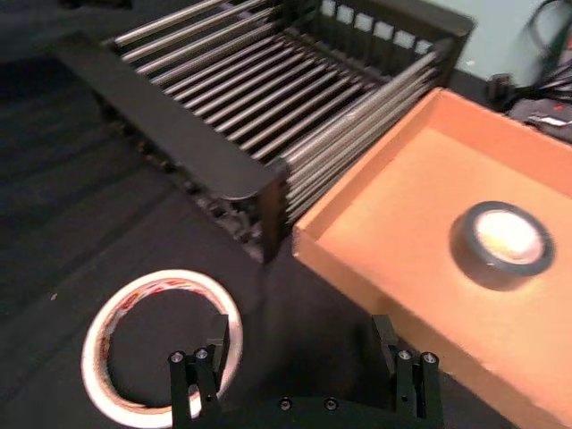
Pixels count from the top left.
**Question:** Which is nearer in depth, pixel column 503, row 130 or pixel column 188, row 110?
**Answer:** Pretty sure it's pixel column 188, row 110.

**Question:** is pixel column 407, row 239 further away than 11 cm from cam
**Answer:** yes

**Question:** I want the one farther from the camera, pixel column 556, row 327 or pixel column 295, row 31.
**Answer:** The farther one is pixel column 295, row 31.

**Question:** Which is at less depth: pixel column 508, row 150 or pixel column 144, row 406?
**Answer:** Going with pixel column 144, row 406.

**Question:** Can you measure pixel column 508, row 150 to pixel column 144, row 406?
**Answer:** I get 33.5 cm.

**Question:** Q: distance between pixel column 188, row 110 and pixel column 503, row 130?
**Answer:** That's roughly 25.7 cm.

